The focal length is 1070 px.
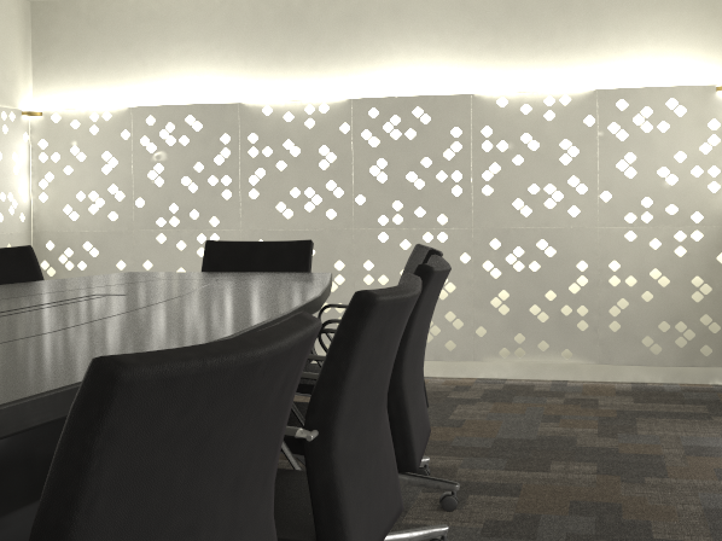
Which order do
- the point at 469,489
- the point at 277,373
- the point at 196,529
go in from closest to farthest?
the point at 196,529 → the point at 277,373 → the point at 469,489

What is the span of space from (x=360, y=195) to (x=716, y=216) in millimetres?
1727

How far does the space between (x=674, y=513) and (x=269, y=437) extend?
212cm

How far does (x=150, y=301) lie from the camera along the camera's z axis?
2.57 meters

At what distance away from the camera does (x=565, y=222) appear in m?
5.11

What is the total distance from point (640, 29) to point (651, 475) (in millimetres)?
2485

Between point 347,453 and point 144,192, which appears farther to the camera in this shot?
point 144,192

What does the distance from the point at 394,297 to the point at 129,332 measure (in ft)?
1.80

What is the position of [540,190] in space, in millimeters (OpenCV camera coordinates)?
(858, -385, 5138)

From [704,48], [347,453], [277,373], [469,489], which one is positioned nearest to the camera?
[277,373]

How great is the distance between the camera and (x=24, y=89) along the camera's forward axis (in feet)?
19.0

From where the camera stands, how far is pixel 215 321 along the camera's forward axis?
2.10 m

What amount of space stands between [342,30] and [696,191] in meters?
1.92

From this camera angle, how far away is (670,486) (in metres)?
3.35

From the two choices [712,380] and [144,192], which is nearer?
[712,380]

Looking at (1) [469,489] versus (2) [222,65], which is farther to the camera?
(2) [222,65]

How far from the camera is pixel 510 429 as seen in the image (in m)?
4.20

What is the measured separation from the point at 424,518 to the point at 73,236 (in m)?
3.28

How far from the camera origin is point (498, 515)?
3.06 m

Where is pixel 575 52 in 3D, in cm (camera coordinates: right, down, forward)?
(104, -106, 521)

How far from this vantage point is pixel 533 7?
17.2 ft

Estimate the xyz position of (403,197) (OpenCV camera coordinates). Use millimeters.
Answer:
(212, -363, 5307)

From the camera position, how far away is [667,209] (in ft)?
16.9
